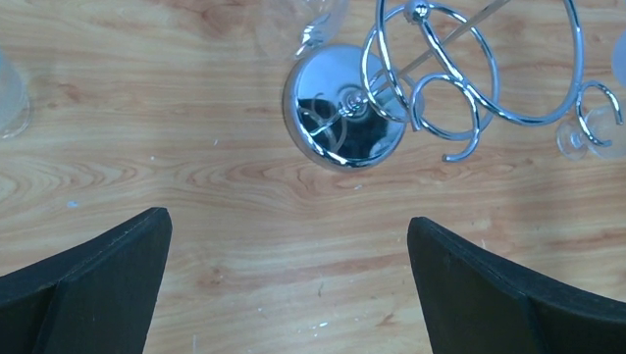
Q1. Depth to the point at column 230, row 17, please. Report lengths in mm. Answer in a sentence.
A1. The distance between the camera and the point at column 230, row 17 comes out to 454 mm.

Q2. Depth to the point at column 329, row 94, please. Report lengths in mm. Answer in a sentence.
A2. The distance between the camera and the point at column 329, row 94 comes out to 461 mm.

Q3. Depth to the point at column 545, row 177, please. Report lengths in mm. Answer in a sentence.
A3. The distance between the camera and the point at column 545, row 177 comes out to 582 mm.

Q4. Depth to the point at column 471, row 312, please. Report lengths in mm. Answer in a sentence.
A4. The distance between the camera and the point at column 471, row 312 comes out to 100 mm.

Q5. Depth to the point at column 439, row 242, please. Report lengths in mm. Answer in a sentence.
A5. The distance between the camera and the point at column 439, row 242 comes out to 120 mm.

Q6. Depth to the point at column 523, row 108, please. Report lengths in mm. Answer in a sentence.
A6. The distance between the camera and the point at column 523, row 108 comes out to 587 mm.

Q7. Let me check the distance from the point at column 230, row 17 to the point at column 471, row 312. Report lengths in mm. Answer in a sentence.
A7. The 3D distance between the point at column 230, row 17 and the point at column 471, row 312 comes to 428 mm.

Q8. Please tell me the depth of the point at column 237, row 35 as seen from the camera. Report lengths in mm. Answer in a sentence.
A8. From where the picture was taken, the point at column 237, row 35 is about 454 mm away.

